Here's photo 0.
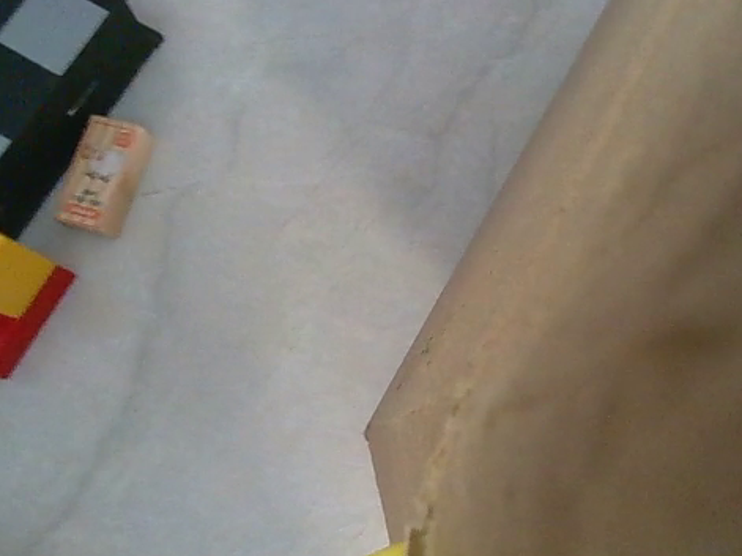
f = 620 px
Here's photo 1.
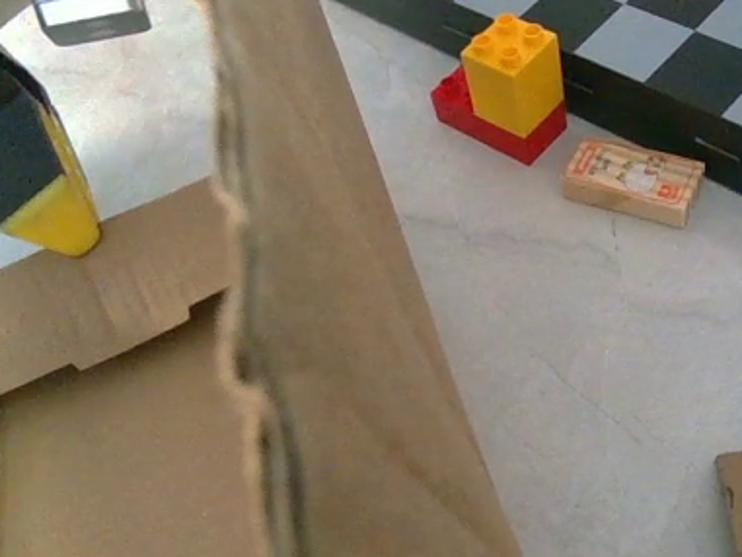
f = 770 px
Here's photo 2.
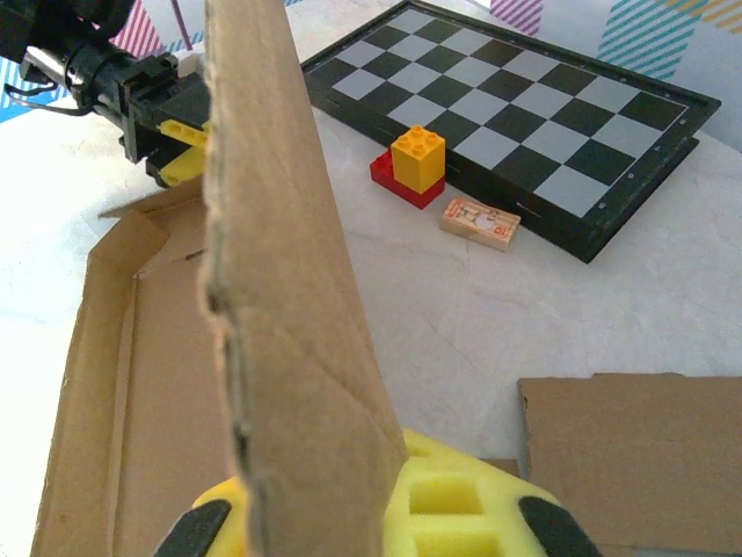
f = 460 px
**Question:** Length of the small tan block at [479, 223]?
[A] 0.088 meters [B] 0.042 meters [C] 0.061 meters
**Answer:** C

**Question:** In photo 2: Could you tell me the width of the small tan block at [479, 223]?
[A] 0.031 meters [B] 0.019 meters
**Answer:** A

